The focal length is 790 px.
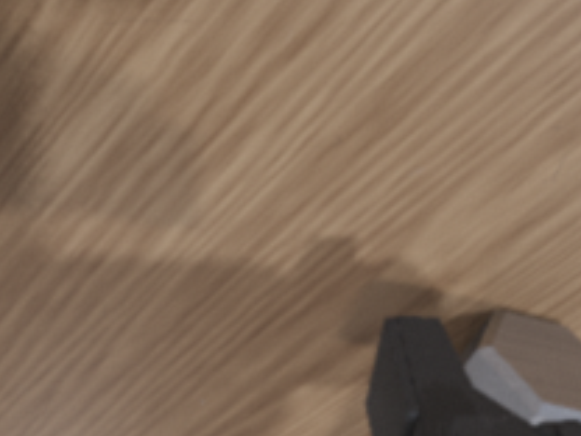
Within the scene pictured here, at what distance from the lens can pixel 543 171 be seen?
17.1cm

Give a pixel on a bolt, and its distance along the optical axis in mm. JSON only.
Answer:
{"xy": [520, 378], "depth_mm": 173}

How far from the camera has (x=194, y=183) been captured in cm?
16.6

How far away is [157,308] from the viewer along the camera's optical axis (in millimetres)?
187

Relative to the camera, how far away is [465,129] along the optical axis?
0.537ft

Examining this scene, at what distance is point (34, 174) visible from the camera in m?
0.162

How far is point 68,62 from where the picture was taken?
0.484ft

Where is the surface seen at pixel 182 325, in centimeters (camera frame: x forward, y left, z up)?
(19.0, 2.6, -2.6)

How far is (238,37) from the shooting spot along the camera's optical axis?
0.148 meters

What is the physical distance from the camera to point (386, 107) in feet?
0.522

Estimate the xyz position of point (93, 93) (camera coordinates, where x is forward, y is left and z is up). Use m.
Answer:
(0.152, 0.039, 0.024)
